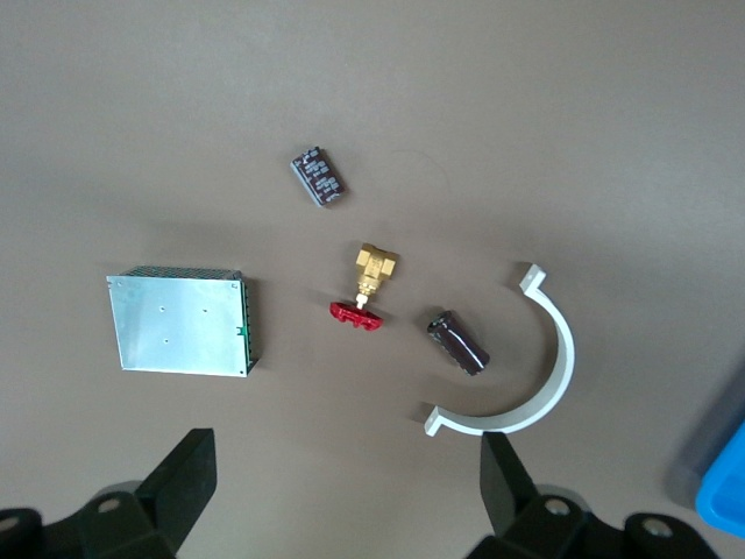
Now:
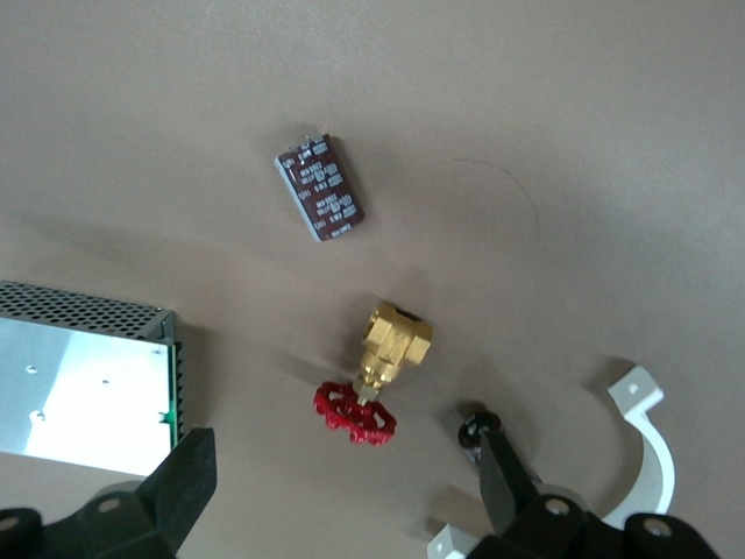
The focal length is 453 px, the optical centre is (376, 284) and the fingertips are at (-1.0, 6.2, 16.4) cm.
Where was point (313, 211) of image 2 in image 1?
[314, 188]
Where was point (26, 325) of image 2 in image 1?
[158, 280]
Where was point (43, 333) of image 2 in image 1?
[168, 283]
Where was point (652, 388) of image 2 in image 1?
[537, 272]
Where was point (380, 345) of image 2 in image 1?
[364, 266]
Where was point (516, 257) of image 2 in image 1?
[441, 206]
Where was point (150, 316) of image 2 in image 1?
[226, 272]
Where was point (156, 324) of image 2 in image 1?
[231, 274]
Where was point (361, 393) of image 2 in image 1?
[358, 300]
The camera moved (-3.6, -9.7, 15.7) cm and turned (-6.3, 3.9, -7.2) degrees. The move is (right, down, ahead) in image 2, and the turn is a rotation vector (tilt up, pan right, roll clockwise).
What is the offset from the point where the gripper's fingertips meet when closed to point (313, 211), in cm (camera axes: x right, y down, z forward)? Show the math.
Match in image 1: (314, 188)
Lens distortion: small
Corrected for the turn = (314, 188) rotated by (6.3, -3.9, 7.2) degrees = (296, 124)
Shift in y = 124 − 211 = -87 px
Pixels from centre = 124 − 284 = -160 px
Depth = (focal length × move down − pixels from centre × move ahead) / shift = (453 × (-9.7) − (-160) × 15.7) / (-87) = (-4394.1 − (-2512)) / (-87) = -1882.1 / (-87) = 21.6 cm
Right of the camera = (x − centre x) × depth / focal length = (313 − 376) × 21.6 / 453 = -3.0 cm
Down from the camera = (y − centre y) × depth / focal length = (211 − 284) × 21.6 / 453 = -3.5 cm
From the fingertips = (right, down, depth) − fingertips = (-3.0, -3.5, 21.6) − (-1.0, 6.2, 16.4) = (-2.0, -9.7, 5.2) cm
Would closing now pinch that exact spot? no
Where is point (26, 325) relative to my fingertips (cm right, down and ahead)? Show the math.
Match in image 1: (158, 280)
Lens distortion: small
Corrected for the turn = (158, 280) rotated by (6.3, -3.9, 7.2) degrees = (122, 198)
Shift in y = 198 − 325 = -127 px
Pixels from centre = 198 − 284 = -86 px
Depth = (focal length × move down − pixels from centre × move ahead) / shift = (453 × (-9.7) − (-86) × 15.7) / (-127) = (-4394.1 − (-1350.2)) / (-127) = -3043.9 / (-127) = 24.0 cm
Right of the camera ≈ -18.8 cm
Down from the camera ≈ 2.2 cm
From the fingertips = (right, down, depth) − fingertips = (-18.8, 2.2, 24.0) − (-1.0, 6.2, 16.4) = (-17.8, -4.0, 7.6) cm
Would closing now pinch that exact spot? no
